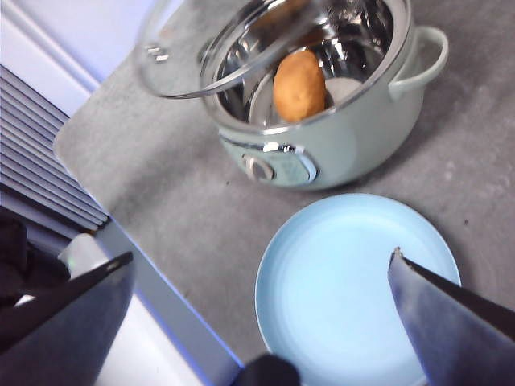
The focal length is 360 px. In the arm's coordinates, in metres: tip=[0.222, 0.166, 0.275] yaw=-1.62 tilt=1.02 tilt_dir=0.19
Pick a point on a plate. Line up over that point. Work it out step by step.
Plate: pixel (354, 289)
Where the gripper would land: (364, 371)
Gap right in the image ≈ 0.002 m
Gap up in the image ≈ 0.075 m
Image right, in the arm's axes = (cos(yaw), sin(yaw)) = (cos(-1.62), sin(-1.62)) = (-0.049, -0.999)
Image up, in the arm's axes = (-sin(yaw), cos(yaw)) = (0.999, -0.049)
Move = gap right × image right + gap up × image up = 0.002 × (-0.049, -0.999) + 0.075 × (0.999, -0.049) = (0.075, -0.006) m
New position = tip + move = (0.222, 0.166) + (0.075, -0.006) = (0.297, 0.160) m
Distance to move = √(0.075² + (-0.006)²) = 0.075 m
Lined up before moving (within 0.02 m)? 0.075 ≥ 0.02, so no
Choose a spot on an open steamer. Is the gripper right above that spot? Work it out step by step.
Open steamer: pixel (339, 129)
Where the gripper would land: (364, 371)
Gap right in the image ≈ 0.022 m, after correcting for the viewing angle (in raw pixels, the point is left of the landing spot)
Gap up in the image ≈ 0.191 m
Image right, in the arm's axes = (cos(yaw), sin(yaw)) = (cos(-1.62), sin(-1.62)) = (-0.049, -0.999)
Image up, in the arm's axes = (-sin(yaw), cos(yaw)) = (0.999, -0.049)
Move = gap right × image right + gap up × image up = 0.022 × (-0.049, -0.999) + 0.191 × (0.999, -0.049) = (0.190, -0.031) m
New position = tip + move = (0.222, 0.166) + (0.190, -0.031) = (0.412, 0.135) m
Distance to move = √(0.190² + (-0.031)²) = 0.193 m
Lined up (within 0.02 m)? 0.193 ≥ 0.02, so no
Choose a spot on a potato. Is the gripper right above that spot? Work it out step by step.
Potato: pixel (299, 84)
Where the gripper would land: (364, 371)
Gap right in the image ≈ -0.013 m
Gap up in the image ≈ 0.274 m
Image right, in the arm's axes = (cos(yaw), sin(yaw)) = (cos(-1.62), sin(-1.62)) = (-0.049, -0.999)
Image up, in the arm's axes = (-sin(yaw), cos(yaw)) = (0.999, -0.049)
Move = gap right × image right + gap up × image up = -0.013 × (-0.049, -0.999) + 0.274 × (0.999, -0.049) = (0.274, 0.000) m
New position = tip + move = (0.222, 0.166) + (0.274, 0.000) = (0.496, 0.166) m
Distance to move = √(0.274² + 0.000²) = 0.274 m
Lined up (within 0.02 m)? 0.274 ≥ 0.02, so no
